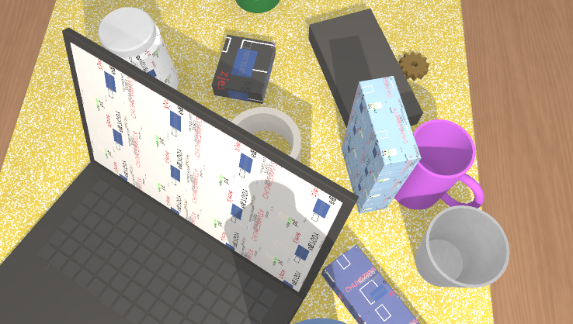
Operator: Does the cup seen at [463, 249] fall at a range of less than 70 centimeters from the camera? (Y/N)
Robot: Y
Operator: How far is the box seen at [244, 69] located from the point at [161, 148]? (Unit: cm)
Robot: 19.5 centimeters
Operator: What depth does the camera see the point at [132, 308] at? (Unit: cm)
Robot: 50.8 centimeters
